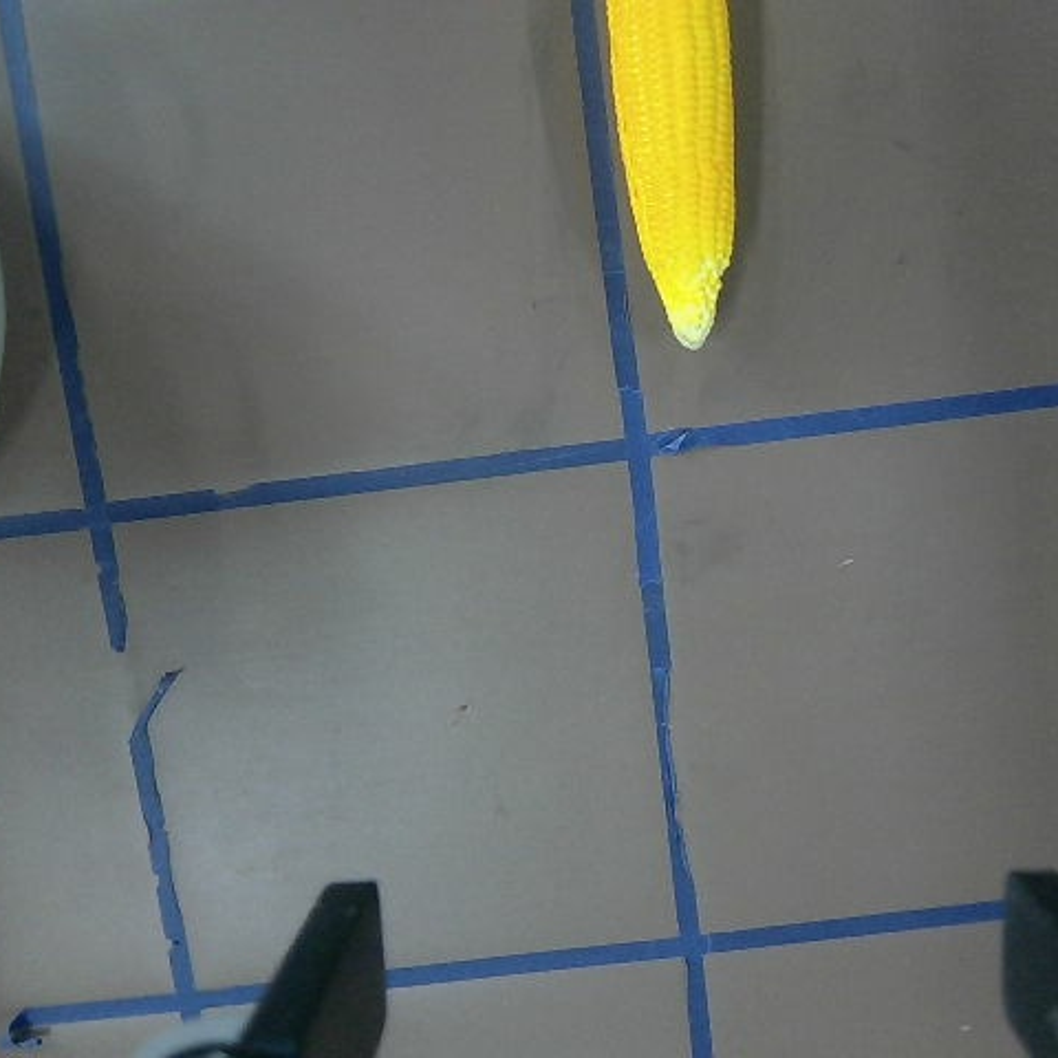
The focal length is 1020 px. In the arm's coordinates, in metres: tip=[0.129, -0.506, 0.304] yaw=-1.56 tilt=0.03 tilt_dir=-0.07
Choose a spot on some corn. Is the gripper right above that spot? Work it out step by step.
Corn: pixel (673, 78)
Going straight down, the gripper lands at: (641, 611)
Error right in the picture: about 0.016 m
Error up in the picture: about 0.216 m
Picture right, in the arm's axes = (cos(yaw), sin(yaw)) = (cos(-1.56), sin(-1.56)) = (0.011, -1.000)
Picture up, in the arm's axes = (-sin(yaw), cos(yaw)) = (1.000, 0.011)
Move = error right * picture right + error up * picture up = 0.016 * (0.011, -1.000) + 0.216 * (1.000, 0.011) = (0.216, -0.014) m
Target = tip + move = (0.129, -0.506) + (0.216, -0.014) = (0.345, -0.520) m
Length of the move = sqrt(0.216^2 + (-0.014)^2) = 0.216 m
Lined up (within 0.02 m)? 0.216 >= 0.02, so no
